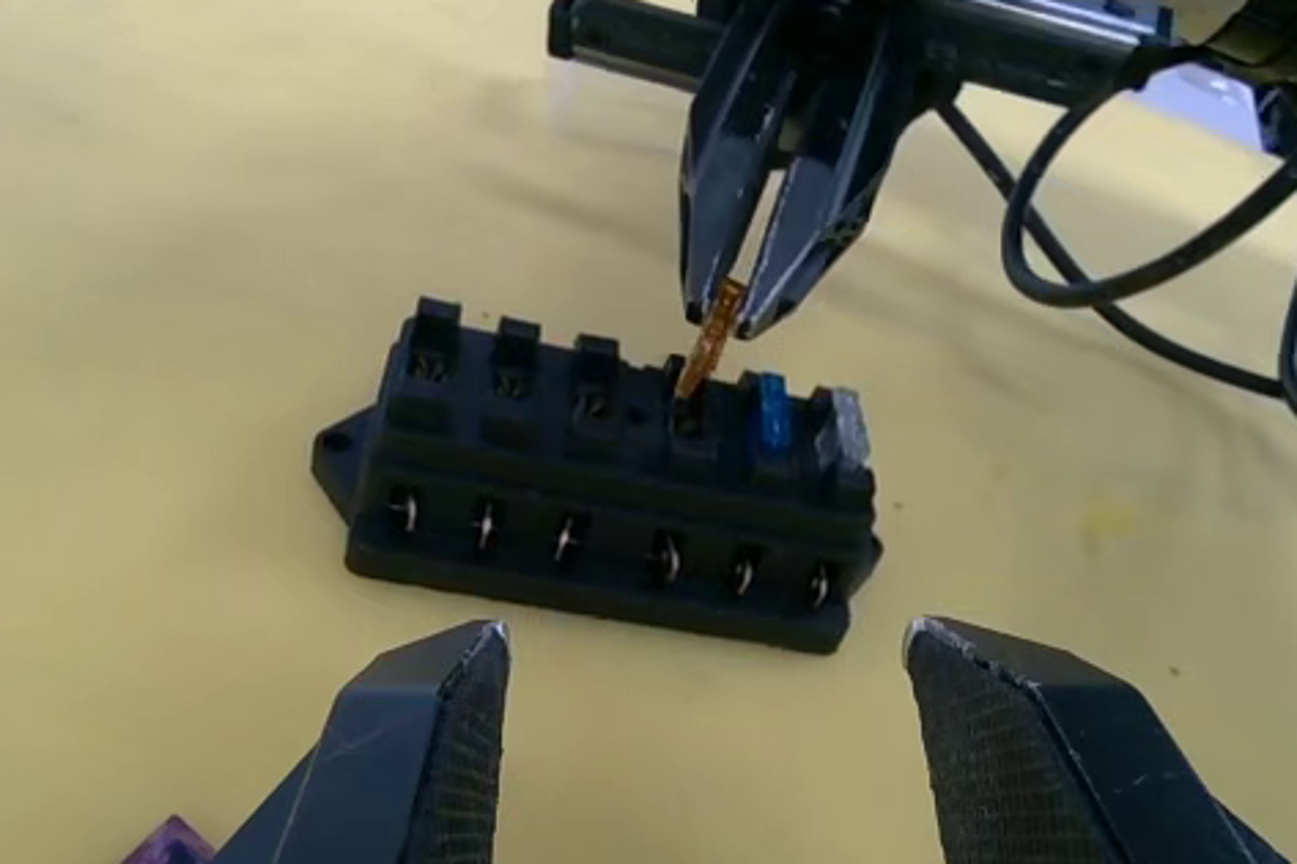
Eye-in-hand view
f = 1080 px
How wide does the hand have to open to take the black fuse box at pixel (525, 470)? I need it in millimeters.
About 48 mm across.
